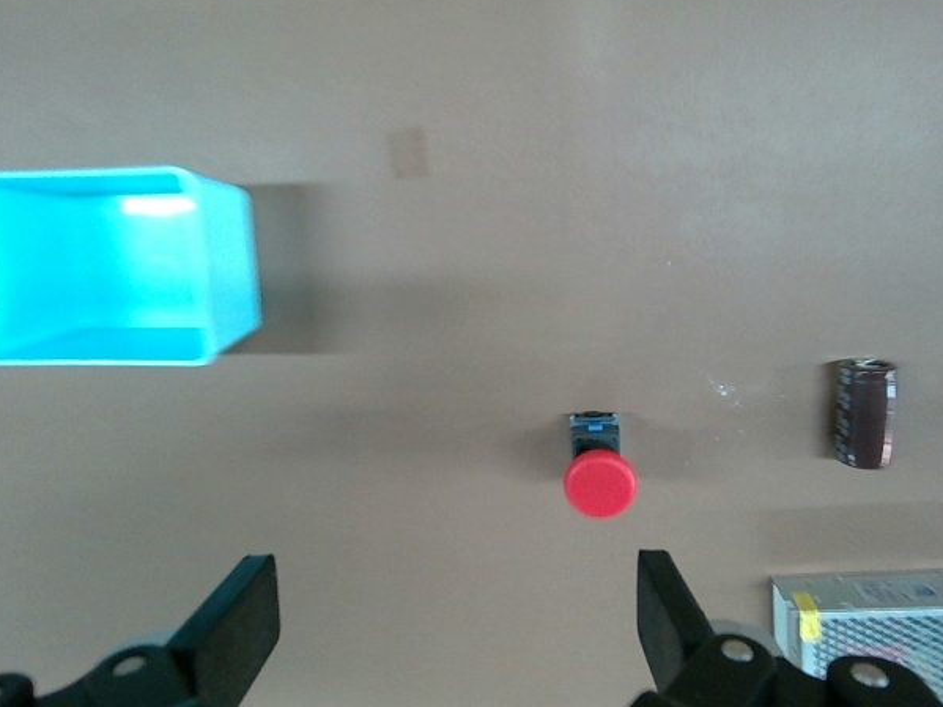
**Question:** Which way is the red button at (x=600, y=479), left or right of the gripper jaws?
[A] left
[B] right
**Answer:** B

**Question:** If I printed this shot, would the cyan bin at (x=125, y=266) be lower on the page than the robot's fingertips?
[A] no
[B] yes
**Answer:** A

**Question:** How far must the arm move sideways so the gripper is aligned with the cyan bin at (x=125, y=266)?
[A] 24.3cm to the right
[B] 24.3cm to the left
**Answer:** B

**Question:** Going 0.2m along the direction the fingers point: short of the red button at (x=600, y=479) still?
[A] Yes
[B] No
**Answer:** B

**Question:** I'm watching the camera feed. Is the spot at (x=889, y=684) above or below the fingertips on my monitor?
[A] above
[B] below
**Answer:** B

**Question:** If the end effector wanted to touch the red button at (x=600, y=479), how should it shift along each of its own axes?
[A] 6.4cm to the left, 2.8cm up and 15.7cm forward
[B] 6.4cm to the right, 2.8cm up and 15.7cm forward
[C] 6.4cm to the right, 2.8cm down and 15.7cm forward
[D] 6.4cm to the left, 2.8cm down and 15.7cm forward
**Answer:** C

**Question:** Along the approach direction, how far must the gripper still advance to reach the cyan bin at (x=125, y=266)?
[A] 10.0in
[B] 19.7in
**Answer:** A

